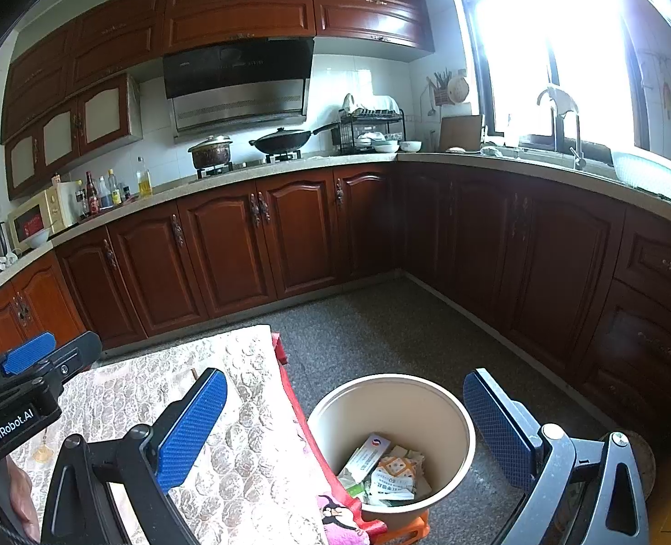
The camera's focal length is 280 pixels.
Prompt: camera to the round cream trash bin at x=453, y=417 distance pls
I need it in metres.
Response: Roughly 0.411 metres.

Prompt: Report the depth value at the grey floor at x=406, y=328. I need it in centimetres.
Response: Roughly 134.3 centimetres.

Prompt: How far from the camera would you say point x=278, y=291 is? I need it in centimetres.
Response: Roughly 154.8 centimetres.

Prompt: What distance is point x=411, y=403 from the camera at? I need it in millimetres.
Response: Roughly 482 millimetres.

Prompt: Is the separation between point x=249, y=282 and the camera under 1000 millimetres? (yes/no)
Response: No.

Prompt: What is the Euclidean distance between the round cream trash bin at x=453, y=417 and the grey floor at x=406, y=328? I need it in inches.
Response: Roughly 37.1 inches.

